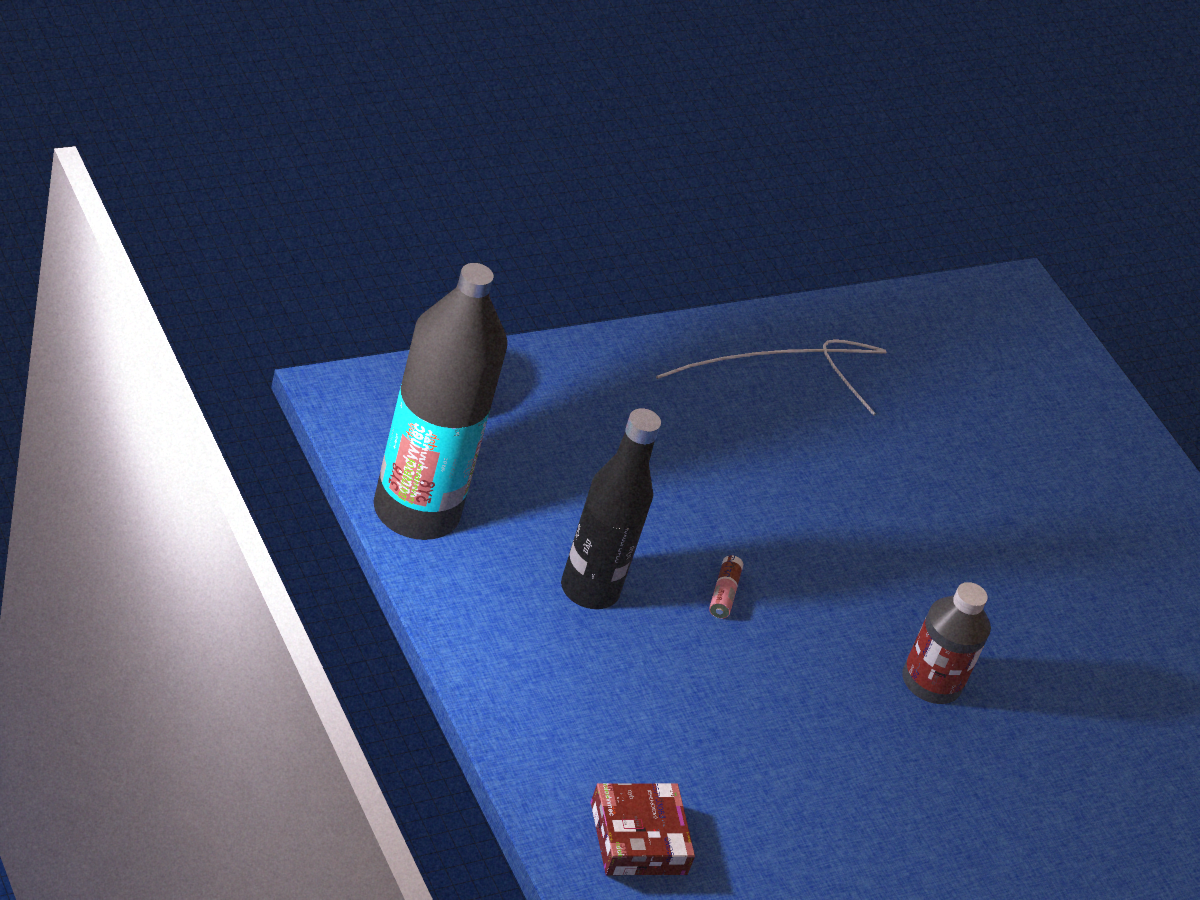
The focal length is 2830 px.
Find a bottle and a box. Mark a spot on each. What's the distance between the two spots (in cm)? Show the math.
Bottle: at (613, 518), depth ~ 266.8 cm
Box: at (642, 829), depth ~ 253.5 cm
Difference in the image plane ~ 27.7 cm
Depth difference = 266.8 - 253.5 = 13.3 cm
Straight-line distance = sqrt(difference in the image plane**2 + depth difference**2) = sqrt(27.7**2 + 13.3**2) = 30.7 cm
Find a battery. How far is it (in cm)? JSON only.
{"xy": [726, 586], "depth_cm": 278.7}
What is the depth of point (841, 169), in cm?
443.6
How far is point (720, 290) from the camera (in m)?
4.160
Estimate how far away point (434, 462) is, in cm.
269.5
